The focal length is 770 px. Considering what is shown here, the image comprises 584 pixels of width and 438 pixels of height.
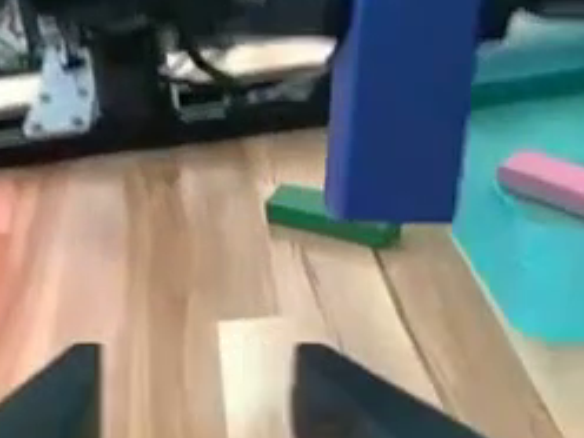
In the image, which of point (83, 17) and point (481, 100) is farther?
point (481, 100)

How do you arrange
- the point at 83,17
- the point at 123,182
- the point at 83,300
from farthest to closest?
the point at 123,182 > the point at 83,300 > the point at 83,17

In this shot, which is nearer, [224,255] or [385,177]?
[385,177]

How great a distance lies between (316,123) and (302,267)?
178 millimetres

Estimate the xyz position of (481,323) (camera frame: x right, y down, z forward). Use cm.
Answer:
(8.8, 5.1, 39.0)

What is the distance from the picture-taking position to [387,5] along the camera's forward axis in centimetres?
15.1

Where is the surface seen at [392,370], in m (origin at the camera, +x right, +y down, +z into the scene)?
(0.044, 0.070, 0.364)

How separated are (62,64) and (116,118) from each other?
0.454 feet

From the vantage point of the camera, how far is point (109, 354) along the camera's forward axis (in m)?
0.377

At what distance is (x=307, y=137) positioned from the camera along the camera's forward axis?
1.871 feet

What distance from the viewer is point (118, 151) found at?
1.868 ft

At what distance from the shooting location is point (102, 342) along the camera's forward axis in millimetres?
386

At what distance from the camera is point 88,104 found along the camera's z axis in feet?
1.920

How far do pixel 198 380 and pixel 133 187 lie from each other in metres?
0.201

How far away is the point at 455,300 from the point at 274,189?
15.3 cm

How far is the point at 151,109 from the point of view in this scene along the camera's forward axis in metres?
0.562

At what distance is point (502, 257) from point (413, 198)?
0.224 m

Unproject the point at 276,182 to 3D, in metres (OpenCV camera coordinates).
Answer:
(-0.012, -0.024, 0.518)

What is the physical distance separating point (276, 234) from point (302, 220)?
1.7cm

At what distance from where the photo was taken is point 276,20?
0.582ft

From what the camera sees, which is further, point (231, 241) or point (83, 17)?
point (231, 241)

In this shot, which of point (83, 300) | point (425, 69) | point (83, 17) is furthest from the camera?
point (83, 300)

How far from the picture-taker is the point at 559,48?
586mm
